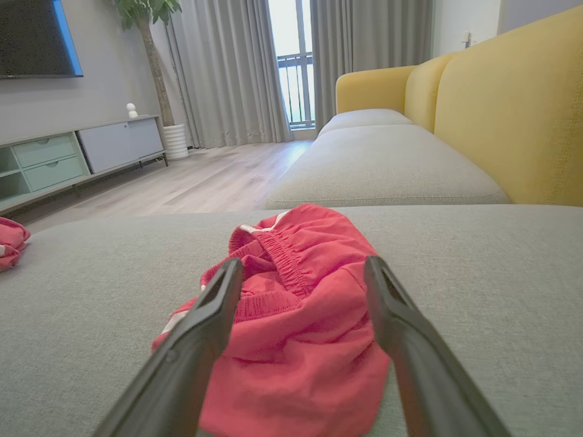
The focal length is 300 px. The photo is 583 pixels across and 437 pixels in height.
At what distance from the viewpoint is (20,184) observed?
1855mm

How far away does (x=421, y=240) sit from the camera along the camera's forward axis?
0.347 m

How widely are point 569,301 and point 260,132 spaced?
155.46 inches

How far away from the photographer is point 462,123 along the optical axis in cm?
105.1

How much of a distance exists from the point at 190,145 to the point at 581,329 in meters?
4.427

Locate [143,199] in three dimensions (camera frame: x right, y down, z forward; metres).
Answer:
(-1.043, -0.132, 2.136)

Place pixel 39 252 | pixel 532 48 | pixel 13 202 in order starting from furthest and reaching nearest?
1. pixel 13 202
2. pixel 532 48
3. pixel 39 252

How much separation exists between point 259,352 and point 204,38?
4.260 m

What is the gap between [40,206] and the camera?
7.327 ft

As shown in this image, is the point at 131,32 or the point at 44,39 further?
the point at 131,32

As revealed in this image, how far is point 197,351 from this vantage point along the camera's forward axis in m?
0.071

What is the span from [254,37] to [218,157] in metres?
1.488

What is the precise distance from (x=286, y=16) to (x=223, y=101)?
121.2 cm

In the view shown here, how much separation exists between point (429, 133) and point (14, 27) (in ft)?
8.970

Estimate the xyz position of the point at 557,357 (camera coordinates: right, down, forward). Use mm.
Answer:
(185, 96, 189)

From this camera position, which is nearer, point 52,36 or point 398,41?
point 52,36

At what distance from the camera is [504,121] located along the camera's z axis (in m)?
0.709

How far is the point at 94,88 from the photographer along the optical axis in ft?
9.080

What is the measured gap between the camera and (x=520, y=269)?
27.9cm

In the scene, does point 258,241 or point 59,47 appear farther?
point 59,47

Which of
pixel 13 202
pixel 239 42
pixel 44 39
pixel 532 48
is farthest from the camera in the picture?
pixel 239 42

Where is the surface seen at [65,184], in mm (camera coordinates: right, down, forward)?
(-1556, -231, 2090)

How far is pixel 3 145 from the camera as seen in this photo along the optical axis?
1.729 metres
